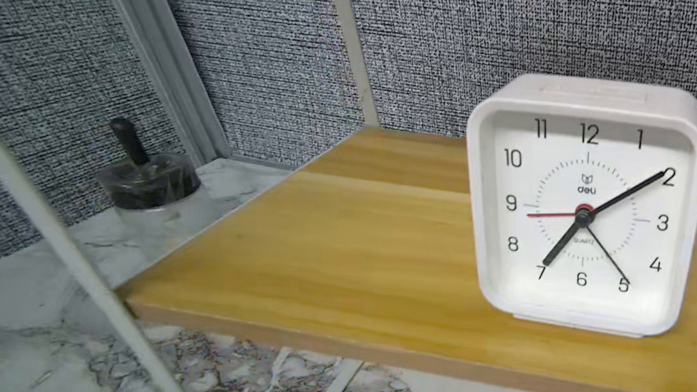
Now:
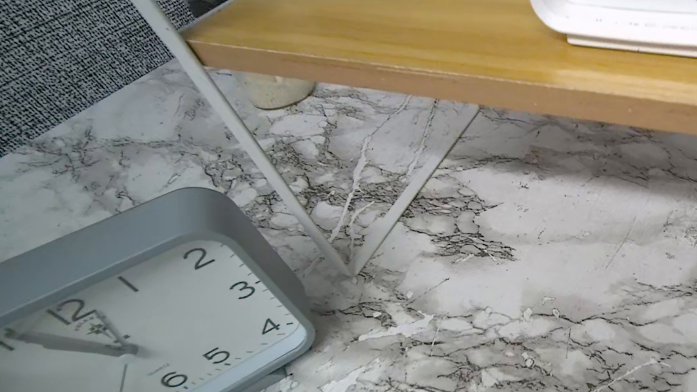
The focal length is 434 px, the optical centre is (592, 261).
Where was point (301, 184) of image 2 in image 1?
[209, 380]
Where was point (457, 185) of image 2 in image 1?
[388, 377]
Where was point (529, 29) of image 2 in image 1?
[477, 295]
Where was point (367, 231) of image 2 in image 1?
out of view
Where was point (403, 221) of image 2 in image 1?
out of view
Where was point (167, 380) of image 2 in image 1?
out of view
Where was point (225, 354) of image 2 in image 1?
out of view
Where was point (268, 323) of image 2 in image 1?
out of view
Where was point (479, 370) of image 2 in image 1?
out of view
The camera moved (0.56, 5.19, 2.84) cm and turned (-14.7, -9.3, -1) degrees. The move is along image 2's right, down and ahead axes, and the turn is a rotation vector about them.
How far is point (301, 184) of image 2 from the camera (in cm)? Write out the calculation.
In image 1: (209, 380)
Lens distortion: small, but non-square pixels can throw off triangulation
Depth by eye ≈ 39.4 cm
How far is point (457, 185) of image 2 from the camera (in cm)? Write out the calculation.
In image 1: (388, 377)
Lens distortion: small, but non-square pixels can throw off triangulation
Depth by eye ≈ 38.2 cm
